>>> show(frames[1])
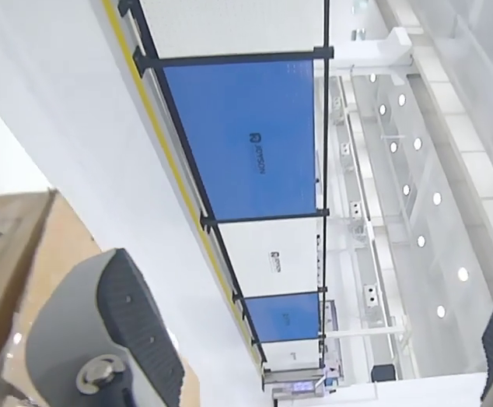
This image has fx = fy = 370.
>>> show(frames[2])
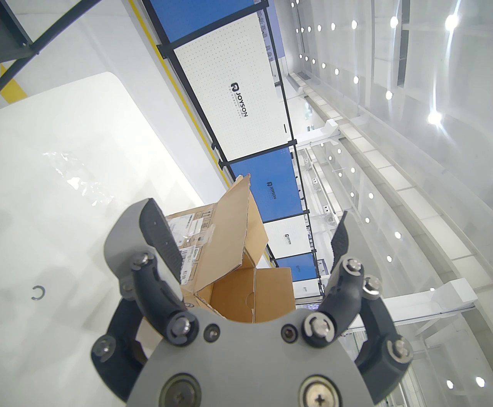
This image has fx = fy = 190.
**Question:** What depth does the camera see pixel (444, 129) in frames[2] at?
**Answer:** Approximately 3.72 m.

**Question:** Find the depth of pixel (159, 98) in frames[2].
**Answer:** Approximately 1.68 m.

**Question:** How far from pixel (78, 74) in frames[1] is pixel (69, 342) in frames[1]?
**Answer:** Approximately 1.97 m.

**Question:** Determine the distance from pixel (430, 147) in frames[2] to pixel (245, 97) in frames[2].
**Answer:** Approximately 4.84 m.

